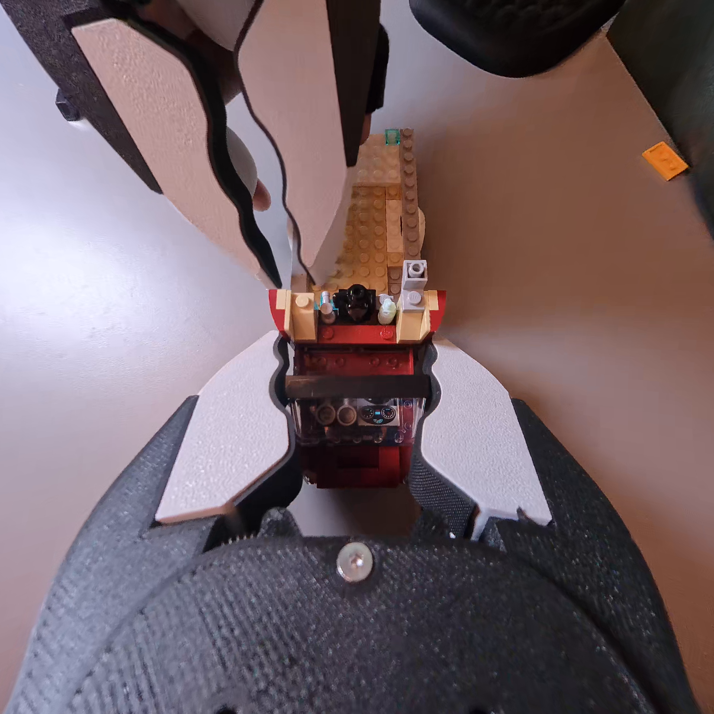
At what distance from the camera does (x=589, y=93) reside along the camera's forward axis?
210 millimetres

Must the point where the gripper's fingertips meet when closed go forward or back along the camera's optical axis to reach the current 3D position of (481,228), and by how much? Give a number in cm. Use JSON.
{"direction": "forward", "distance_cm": 4.0}

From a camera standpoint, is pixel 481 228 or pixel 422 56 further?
pixel 422 56

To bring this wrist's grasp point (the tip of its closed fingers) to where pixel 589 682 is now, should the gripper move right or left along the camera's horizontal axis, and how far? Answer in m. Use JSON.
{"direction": "right", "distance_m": 0.030}

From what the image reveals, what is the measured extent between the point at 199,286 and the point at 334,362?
0.331ft

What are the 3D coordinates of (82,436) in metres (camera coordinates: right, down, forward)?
(-0.139, 0.040, 0.151)

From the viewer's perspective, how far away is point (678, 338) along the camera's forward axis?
17.0 cm

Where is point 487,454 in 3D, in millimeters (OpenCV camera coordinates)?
(32, 24, 73)

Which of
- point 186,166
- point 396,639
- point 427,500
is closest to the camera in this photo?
point 396,639

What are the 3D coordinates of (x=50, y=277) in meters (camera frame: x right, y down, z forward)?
(-0.174, -0.045, 0.170)

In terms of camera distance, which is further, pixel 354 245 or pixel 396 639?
pixel 354 245

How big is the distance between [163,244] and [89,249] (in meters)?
0.042

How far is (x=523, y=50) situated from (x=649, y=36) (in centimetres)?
8.4

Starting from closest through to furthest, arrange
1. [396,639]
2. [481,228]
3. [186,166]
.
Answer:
[396,639]
[186,166]
[481,228]

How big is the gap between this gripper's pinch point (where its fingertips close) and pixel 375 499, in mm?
80

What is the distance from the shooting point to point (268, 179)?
0.618 ft

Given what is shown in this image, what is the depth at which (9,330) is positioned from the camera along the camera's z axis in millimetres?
162

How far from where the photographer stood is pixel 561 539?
0.187 feet

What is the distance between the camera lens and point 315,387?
0.329 ft

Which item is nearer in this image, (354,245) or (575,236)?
(354,245)

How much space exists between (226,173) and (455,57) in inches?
8.57

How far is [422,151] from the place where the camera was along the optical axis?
19.6 centimetres

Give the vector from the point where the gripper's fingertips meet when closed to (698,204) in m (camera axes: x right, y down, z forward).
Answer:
(0.218, -0.088, 0.047)

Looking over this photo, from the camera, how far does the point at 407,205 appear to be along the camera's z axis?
0.154 meters

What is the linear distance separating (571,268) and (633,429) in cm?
9.5

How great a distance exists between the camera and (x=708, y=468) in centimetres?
15.4

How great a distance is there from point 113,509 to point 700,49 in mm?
359
